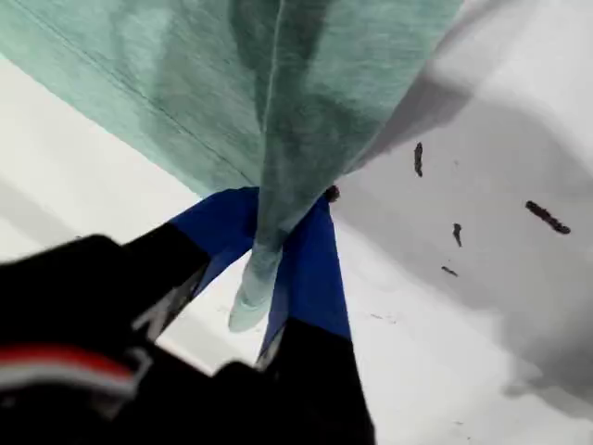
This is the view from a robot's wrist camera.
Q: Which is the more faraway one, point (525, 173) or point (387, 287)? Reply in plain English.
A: Point (387, 287) is the more distant one.
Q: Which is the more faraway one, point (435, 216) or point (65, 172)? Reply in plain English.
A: Point (65, 172) is the more distant one.
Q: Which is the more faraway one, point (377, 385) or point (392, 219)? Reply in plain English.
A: Point (377, 385) is the more distant one.
